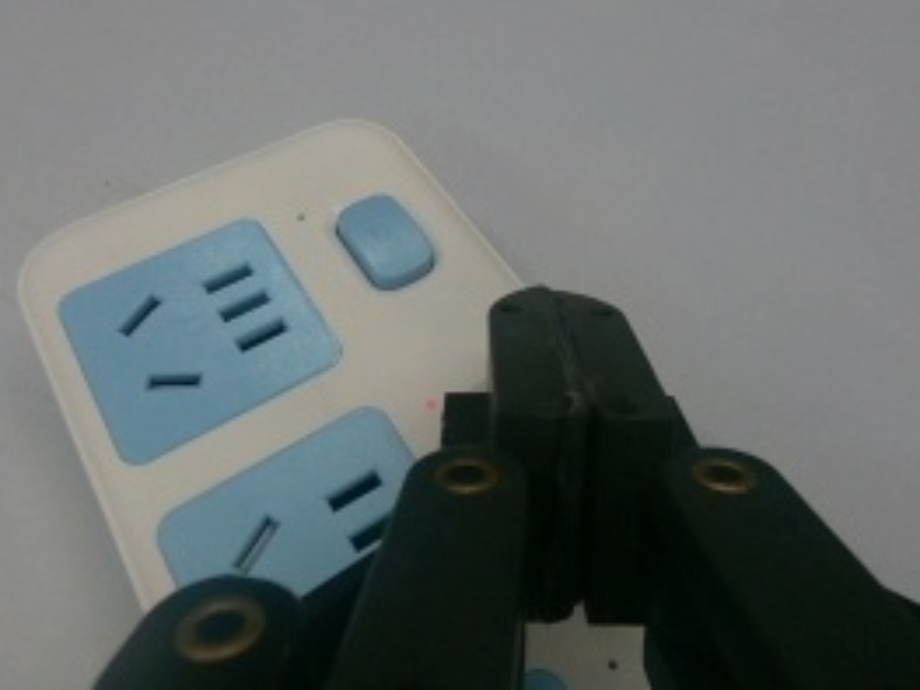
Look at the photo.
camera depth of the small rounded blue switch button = 0.127 meters
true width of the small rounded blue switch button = 0.013 meters
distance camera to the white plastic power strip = 0.110 meters
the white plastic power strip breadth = 0.069 meters
